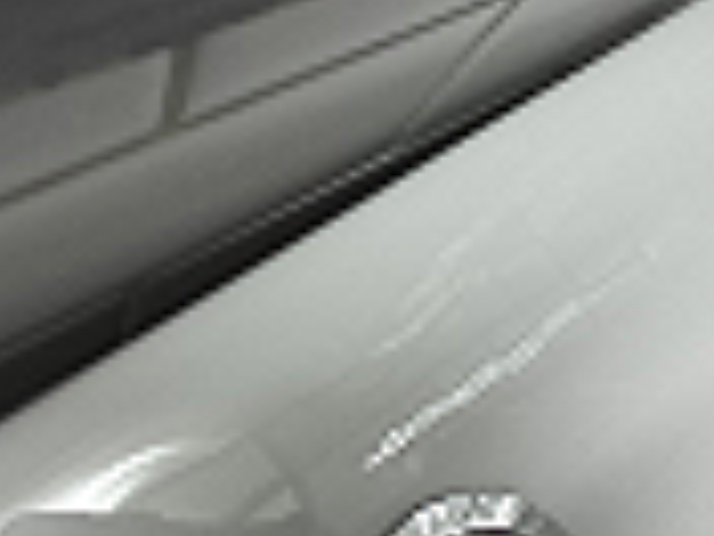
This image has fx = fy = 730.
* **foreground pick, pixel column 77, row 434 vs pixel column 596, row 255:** Pixel column 77, row 434
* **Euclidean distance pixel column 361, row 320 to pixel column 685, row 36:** 140 mm
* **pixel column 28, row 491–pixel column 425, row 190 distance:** 105 mm
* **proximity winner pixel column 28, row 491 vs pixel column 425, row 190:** Pixel column 28, row 491
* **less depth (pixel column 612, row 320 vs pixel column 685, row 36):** Pixel column 612, row 320
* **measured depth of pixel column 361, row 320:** 162 mm
